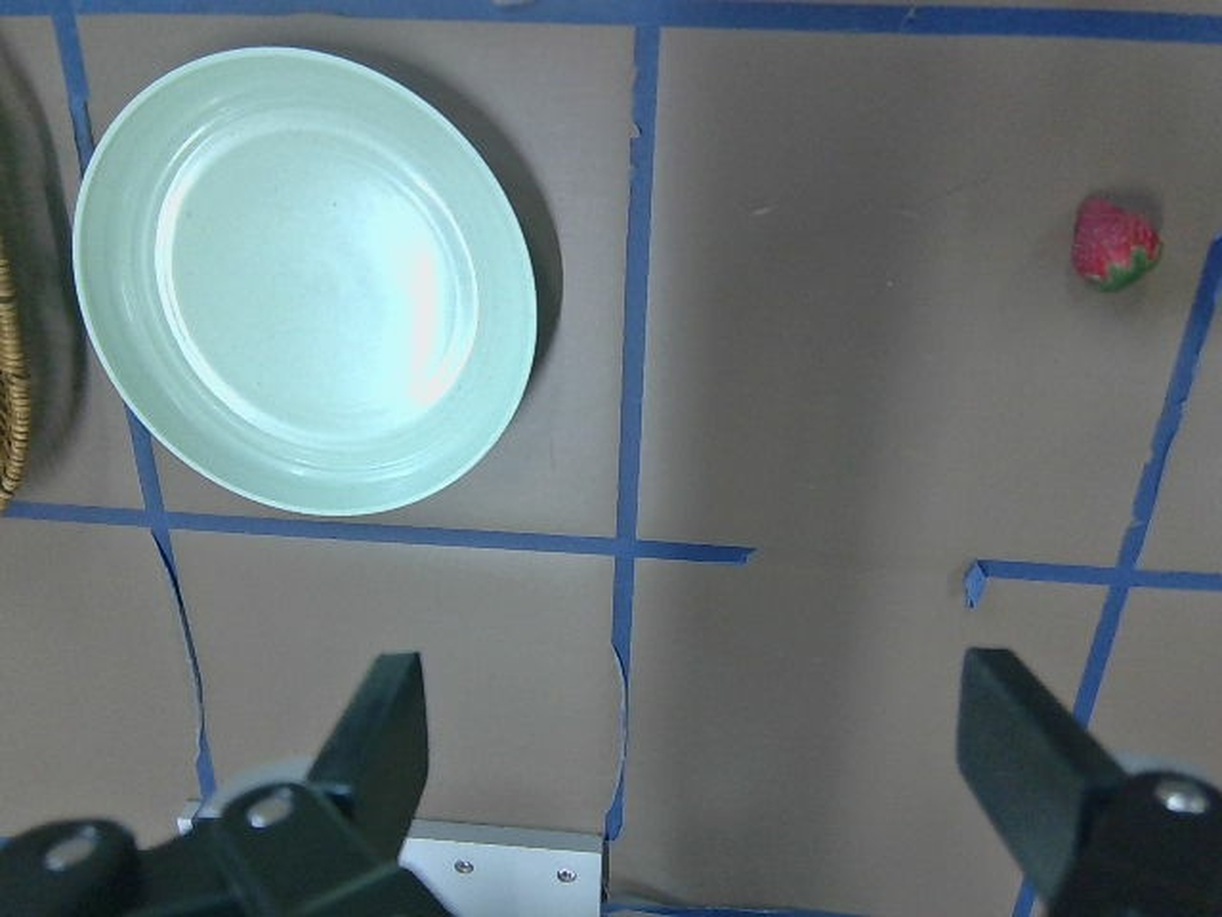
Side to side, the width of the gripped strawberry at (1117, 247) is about 3cm.
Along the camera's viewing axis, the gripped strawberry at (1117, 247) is 34cm out.
